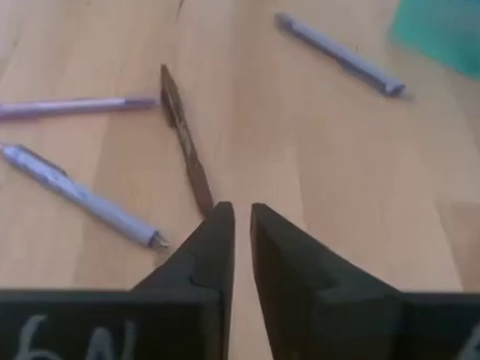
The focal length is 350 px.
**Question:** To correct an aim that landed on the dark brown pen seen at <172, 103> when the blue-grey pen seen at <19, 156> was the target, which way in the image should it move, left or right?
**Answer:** left

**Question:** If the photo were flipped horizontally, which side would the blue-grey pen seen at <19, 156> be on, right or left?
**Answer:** right

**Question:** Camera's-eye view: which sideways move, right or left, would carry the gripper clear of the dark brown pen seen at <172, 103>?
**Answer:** right

